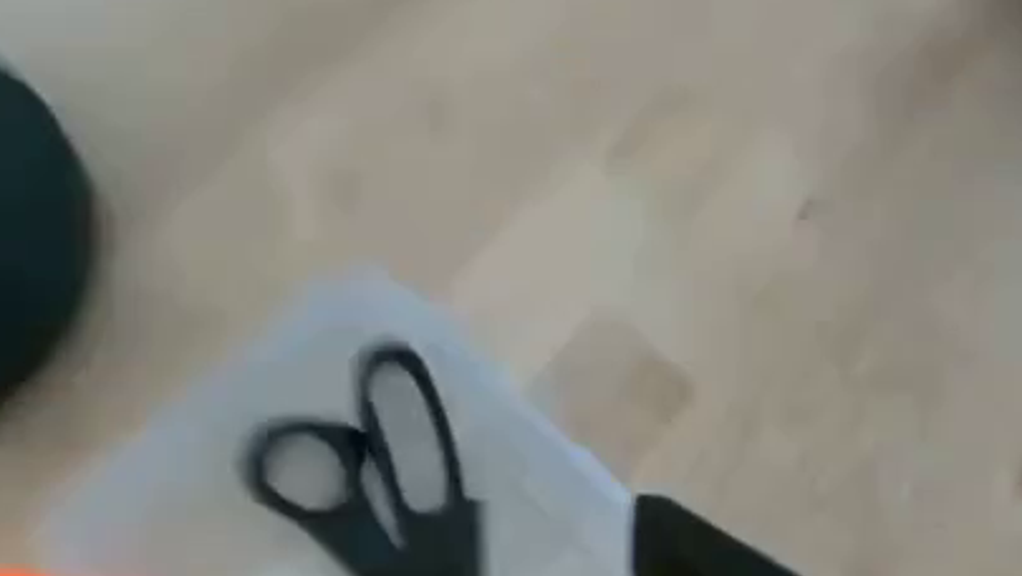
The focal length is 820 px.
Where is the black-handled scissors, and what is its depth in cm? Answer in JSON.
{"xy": [344, 524], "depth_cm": 27.8}
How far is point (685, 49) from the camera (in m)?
0.379
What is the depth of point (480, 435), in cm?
29.9
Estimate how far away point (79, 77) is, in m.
0.347
